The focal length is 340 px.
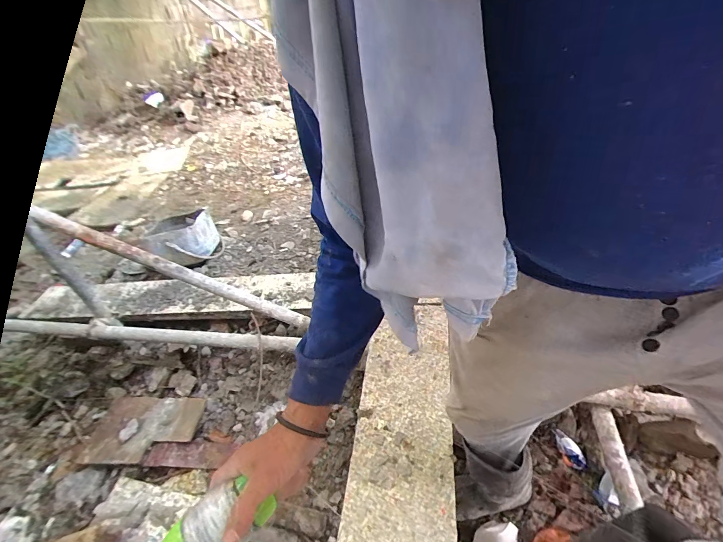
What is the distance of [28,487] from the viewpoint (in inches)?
45.36

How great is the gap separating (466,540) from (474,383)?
593mm

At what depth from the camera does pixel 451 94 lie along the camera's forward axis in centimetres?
15.6

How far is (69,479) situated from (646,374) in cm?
159.9

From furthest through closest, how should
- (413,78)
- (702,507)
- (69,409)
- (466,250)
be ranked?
(69,409), (702,507), (466,250), (413,78)

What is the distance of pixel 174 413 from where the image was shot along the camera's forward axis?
47.00 inches

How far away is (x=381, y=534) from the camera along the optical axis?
0.740 m

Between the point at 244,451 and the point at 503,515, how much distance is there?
86.1 cm

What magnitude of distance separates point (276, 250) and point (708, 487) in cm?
177.6

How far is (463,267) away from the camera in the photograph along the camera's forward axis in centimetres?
19.4

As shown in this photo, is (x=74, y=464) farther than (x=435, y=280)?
Yes

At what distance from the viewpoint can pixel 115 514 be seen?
1003 millimetres

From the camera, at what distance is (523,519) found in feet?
2.994

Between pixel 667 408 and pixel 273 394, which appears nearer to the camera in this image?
pixel 667 408

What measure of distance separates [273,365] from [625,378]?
1056 millimetres

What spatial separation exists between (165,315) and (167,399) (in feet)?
1.167

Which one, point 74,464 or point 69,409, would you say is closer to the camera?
point 74,464

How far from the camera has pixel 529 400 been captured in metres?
0.500

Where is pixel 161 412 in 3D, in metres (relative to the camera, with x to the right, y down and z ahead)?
(-0.704, 0.498, 1.202)

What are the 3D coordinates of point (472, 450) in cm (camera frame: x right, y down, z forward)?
(24.7, 40.0, 76.2)

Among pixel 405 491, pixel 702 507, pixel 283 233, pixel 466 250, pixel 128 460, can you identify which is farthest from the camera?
pixel 283 233

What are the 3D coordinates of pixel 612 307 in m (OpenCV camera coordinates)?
(0.290, 0.042, 0.395)

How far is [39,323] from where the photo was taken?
1.323 metres
